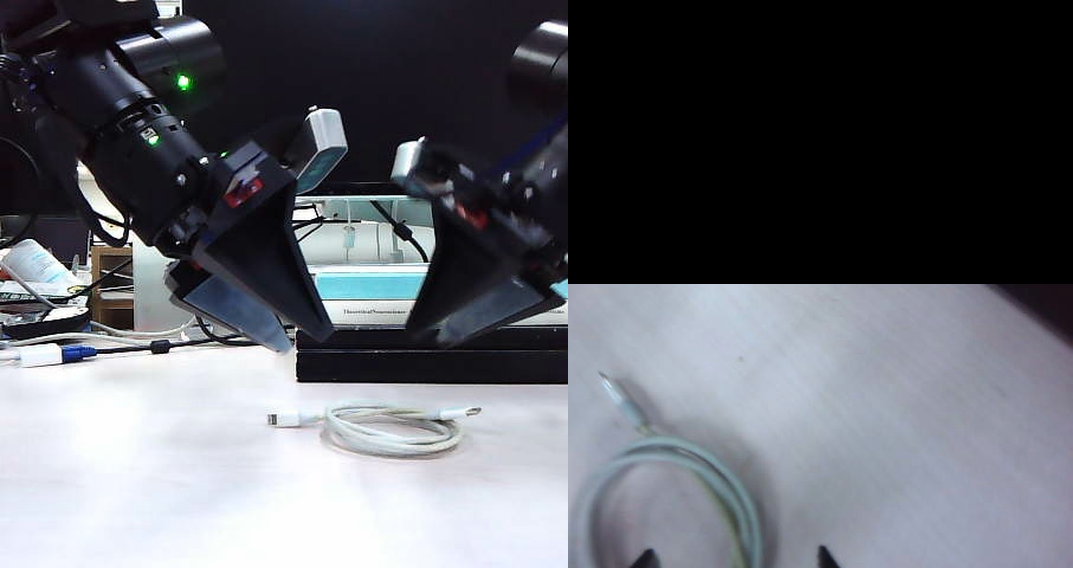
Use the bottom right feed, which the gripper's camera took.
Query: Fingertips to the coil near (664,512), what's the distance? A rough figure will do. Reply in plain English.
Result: Estimated at 3 inches.
